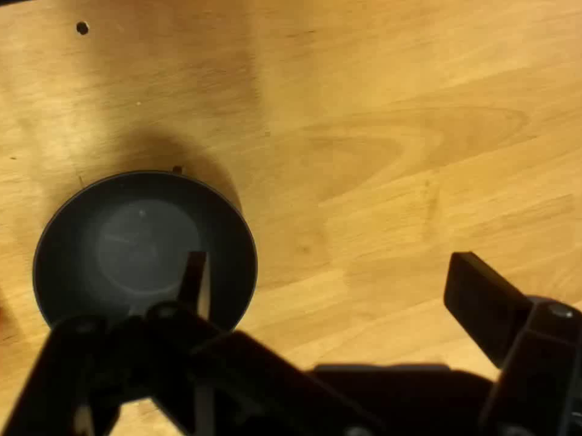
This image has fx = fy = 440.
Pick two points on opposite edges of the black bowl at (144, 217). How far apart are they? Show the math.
Actual size ~ 16.2 cm
Edge pixels: (37, 246), (255, 251)
Size in pixels = sqrt((255 - 37)**2 + (251 - 246)**2) = 218 px
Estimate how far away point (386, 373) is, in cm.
9.6
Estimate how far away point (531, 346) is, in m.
0.094
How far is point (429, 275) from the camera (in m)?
0.483
